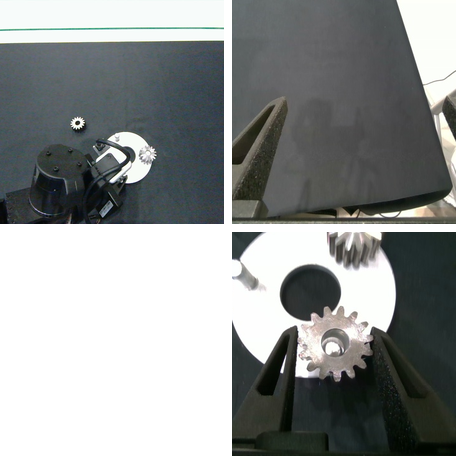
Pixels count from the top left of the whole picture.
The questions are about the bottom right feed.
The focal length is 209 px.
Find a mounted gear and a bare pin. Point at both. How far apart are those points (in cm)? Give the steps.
Mounted gear: pixel (354, 243), depth ≈ 14.8 cm
Bare pin: pixel (236, 272), depth ≈ 15.1 cm
Difference in the image plane ≈ 8.8 cm
Depth difference = 15.1 − 14.8 = 0.3 cm
Distance = √(difference in the image plane² + depth difference²) = √(8.8² + 0.3²) = 8.8 cm
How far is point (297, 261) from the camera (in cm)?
17.9
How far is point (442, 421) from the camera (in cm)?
6.8
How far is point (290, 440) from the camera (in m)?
0.06
